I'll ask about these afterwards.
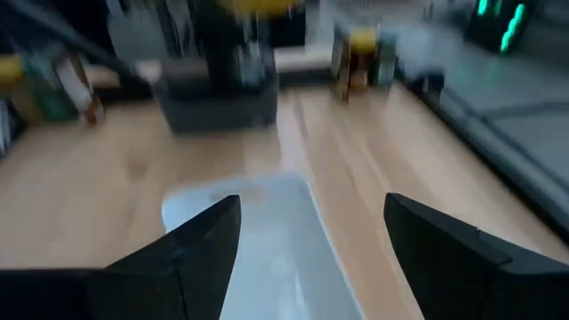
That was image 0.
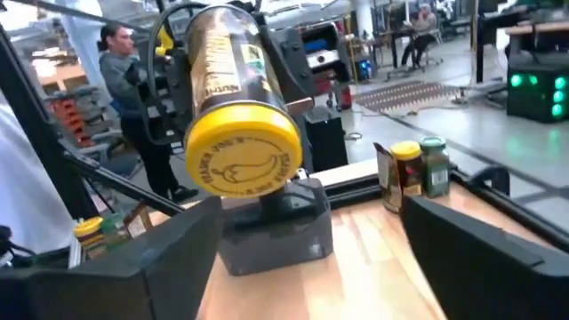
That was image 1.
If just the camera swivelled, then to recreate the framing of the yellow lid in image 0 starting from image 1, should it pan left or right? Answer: left
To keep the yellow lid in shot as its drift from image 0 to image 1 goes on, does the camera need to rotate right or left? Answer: left
